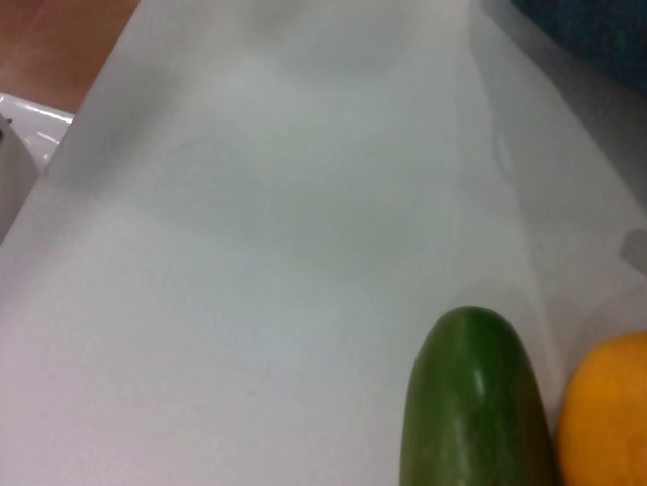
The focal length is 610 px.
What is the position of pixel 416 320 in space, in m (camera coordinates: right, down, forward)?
(0.031, 0.028, 0.223)

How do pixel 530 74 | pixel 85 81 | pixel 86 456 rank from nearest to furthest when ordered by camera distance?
pixel 86 456 → pixel 530 74 → pixel 85 81

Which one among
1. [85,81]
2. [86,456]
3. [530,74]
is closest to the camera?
[86,456]

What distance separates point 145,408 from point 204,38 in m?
0.146

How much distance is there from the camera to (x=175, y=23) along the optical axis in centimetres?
25.2

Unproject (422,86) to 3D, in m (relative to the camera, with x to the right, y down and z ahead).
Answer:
(0.038, -0.065, 0.254)

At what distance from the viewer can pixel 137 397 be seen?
208 millimetres

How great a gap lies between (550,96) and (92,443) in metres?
0.218

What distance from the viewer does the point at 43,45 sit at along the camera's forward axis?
1229 mm

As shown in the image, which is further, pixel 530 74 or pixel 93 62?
pixel 93 62

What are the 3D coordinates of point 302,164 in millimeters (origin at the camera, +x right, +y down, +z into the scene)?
(-11, -31, 239)

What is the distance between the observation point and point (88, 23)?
1.250 meters

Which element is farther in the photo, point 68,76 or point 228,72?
point 68,76

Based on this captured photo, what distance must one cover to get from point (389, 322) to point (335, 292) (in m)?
0.023

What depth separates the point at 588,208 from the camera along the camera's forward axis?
242 millimetres

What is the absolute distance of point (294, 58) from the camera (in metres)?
0.252

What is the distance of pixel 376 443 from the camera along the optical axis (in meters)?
0.209

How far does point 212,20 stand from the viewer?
0.833ft

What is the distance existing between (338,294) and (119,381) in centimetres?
8.1

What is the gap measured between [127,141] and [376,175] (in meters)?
0.096

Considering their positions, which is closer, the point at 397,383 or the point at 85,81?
the point at 397,383

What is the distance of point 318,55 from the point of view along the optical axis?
9.99 inches

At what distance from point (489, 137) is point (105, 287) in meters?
0.159
